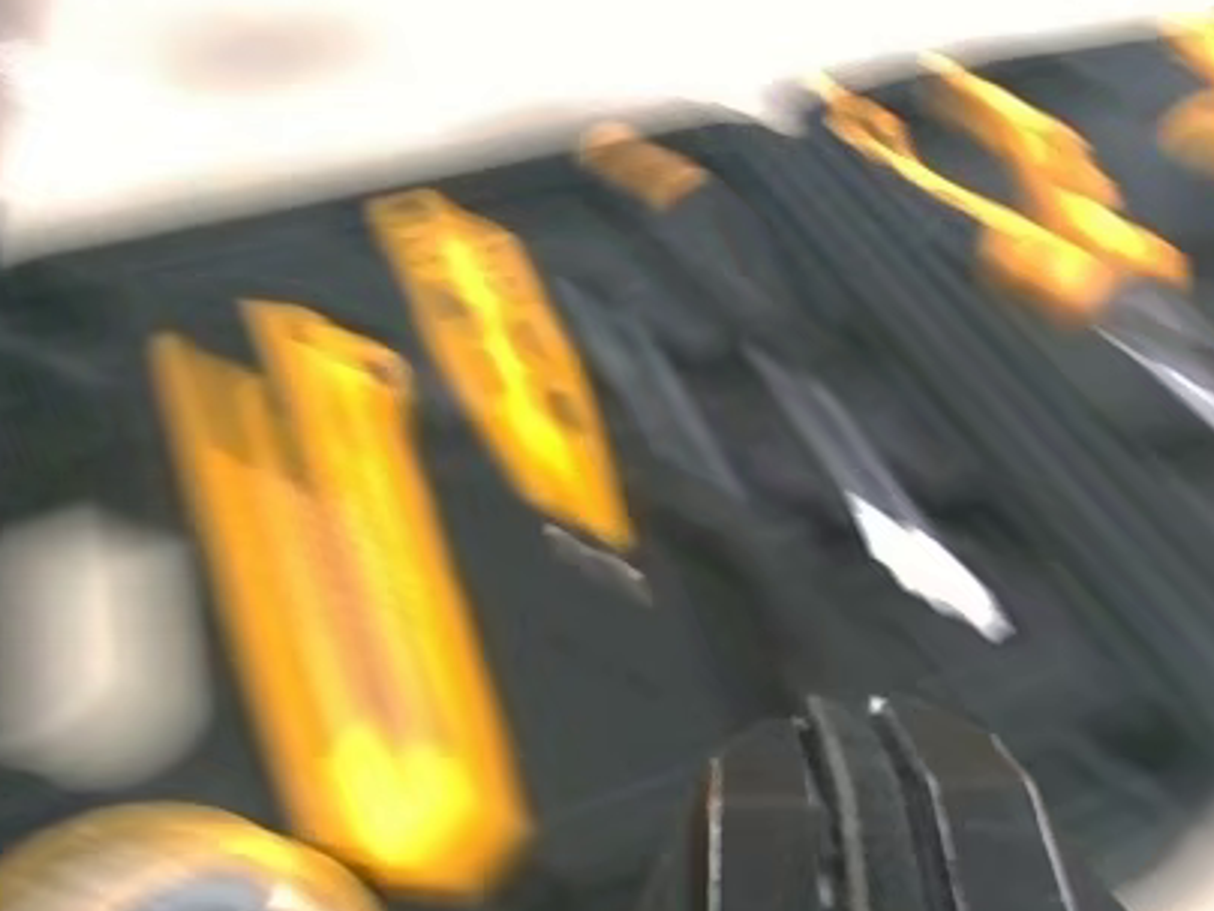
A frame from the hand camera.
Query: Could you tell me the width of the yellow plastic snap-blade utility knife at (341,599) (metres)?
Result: 0.037 m
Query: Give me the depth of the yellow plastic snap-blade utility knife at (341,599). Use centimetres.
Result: 19.3 cm
